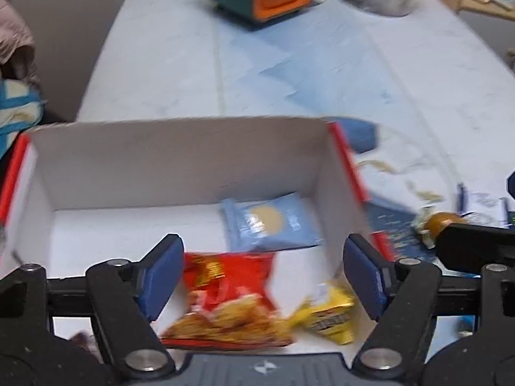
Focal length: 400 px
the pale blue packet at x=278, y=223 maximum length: 86 millimetres
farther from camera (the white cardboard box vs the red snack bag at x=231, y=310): the white cardboard box
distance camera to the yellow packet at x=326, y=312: 294 millimetres
